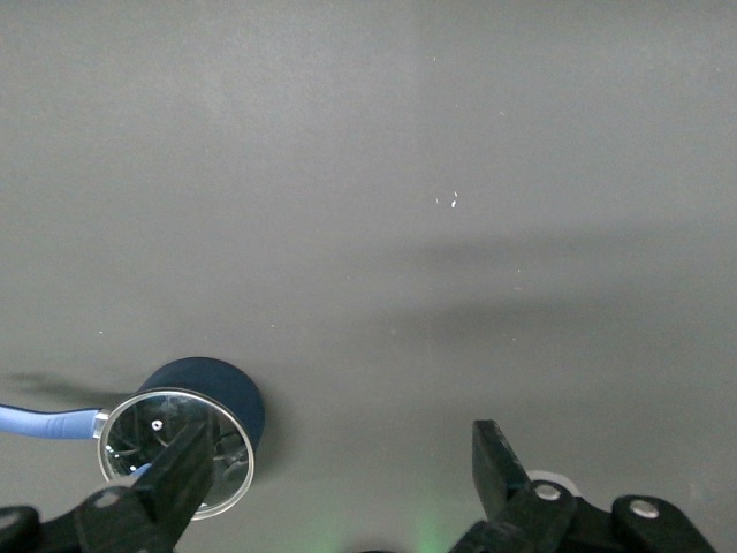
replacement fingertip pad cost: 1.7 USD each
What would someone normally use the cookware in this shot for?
It's normally used for heating or cooking food on a stove.

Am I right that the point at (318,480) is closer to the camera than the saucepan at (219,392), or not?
no

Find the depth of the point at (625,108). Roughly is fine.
Roughly 18 inches from the viewpoint.

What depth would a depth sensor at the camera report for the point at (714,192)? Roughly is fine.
The point at (714,192) sits about 19 inches away.

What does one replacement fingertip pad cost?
One replacement fingertip pad costs 1.7 USD.

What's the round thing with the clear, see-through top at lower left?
It looks like a small pot with a glass lid on it.

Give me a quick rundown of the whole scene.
A mostly empty grey surface fills the view, with a few tiny white specks on it. A small dark blue pot with a glass lid and a lighter blue handle sits at lower left. Black gripper fingers come in from the bottom edge on both sides, the left one overlapping the lid.

